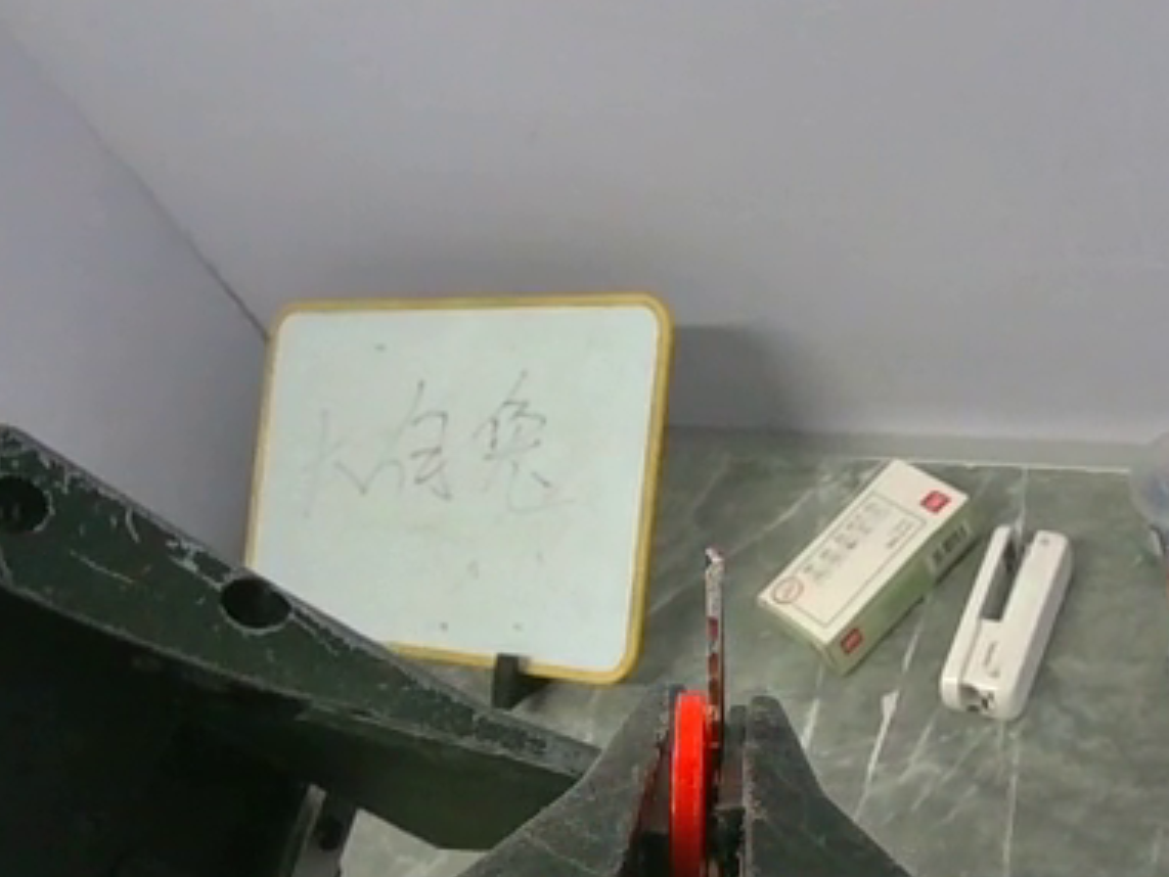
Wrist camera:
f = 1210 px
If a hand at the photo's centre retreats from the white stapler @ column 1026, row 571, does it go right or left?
left

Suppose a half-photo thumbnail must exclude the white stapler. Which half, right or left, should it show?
left

